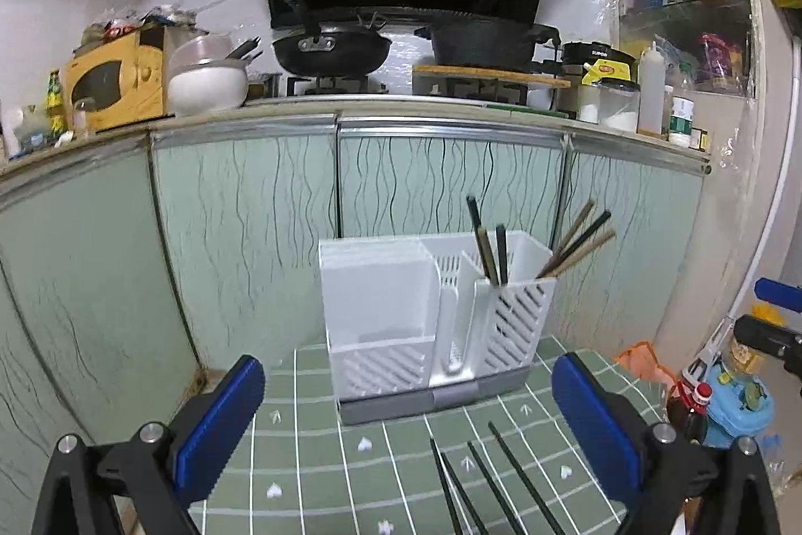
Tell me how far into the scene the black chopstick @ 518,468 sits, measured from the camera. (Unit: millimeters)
That's 302 millimeters.
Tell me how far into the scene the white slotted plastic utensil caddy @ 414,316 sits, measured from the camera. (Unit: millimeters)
That's 334 millimeters.
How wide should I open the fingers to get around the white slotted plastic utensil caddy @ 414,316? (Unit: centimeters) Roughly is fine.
Approximately 17 centimeters.
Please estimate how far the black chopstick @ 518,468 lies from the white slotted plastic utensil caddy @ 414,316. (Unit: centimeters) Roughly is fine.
Best guess: 19 centimeters.
